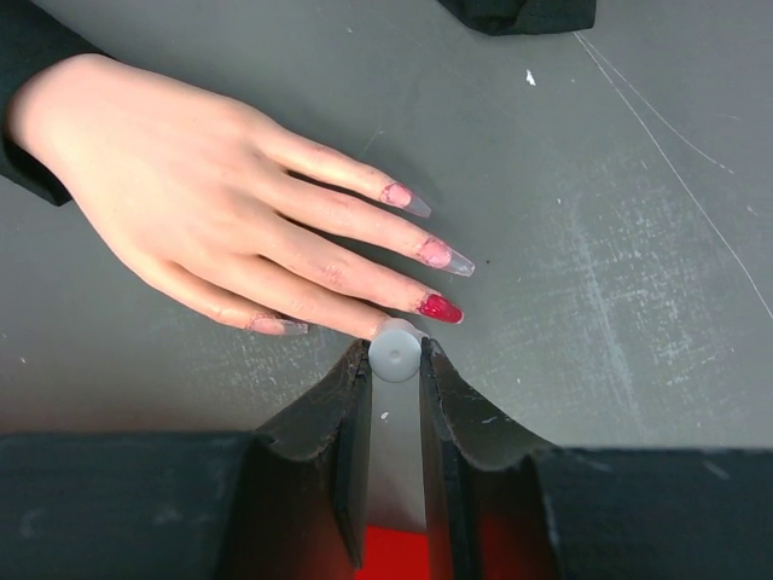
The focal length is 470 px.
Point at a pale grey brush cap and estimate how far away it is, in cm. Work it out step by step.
Location: (395, 346)
Endpoints: (370, 346), (419, 355)
Size in pixels = sqrt((419 - 370)^2 + (355 - 346)^2) = 50 px
Actual size ≈ 1.3 cm
Depth = focal length * actual size / size in pixels = 470 * 1.3 / 50 = 12.2 cm
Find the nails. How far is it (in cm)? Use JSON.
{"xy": [437, 308], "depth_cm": 20.0}
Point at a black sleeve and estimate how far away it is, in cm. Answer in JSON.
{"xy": [30, 169], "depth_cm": 19.1}
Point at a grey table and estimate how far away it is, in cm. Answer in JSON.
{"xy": [628, 242], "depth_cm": 19.9}
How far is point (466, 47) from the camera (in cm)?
19.4
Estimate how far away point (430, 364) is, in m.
0.118
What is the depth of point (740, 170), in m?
0.191
